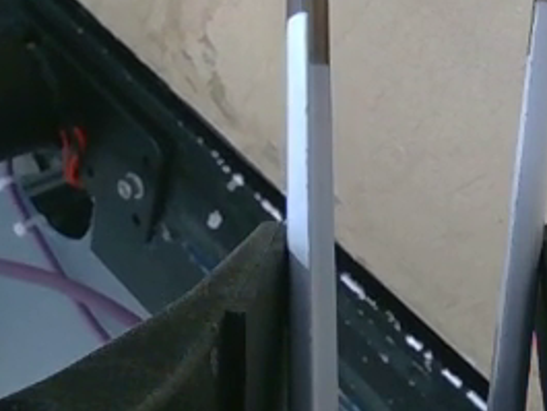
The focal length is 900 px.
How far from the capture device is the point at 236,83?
389mm

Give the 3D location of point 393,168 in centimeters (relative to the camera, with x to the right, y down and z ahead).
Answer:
(4.6, -1.4, 33.7)

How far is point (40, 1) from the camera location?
479 millimetres

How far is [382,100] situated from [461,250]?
0.206 feet

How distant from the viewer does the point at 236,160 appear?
0.412 meters

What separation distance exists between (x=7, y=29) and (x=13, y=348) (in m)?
0.272

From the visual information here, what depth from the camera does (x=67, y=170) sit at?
501mm

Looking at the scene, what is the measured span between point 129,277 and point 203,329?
0.415 m

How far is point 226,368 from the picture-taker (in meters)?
0.093

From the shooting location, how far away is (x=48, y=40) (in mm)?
471

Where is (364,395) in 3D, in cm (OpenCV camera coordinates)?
(4.1, 8.3, 39.6)

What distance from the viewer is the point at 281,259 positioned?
0.125 meters

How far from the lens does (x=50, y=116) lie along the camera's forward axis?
47.6cm

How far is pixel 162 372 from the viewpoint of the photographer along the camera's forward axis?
0.087 metres

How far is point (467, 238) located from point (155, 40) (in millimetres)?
183

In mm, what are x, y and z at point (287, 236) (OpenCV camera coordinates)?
(3, 4, 133)

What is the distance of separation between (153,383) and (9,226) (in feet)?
1.781

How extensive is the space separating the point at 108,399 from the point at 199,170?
350 mm
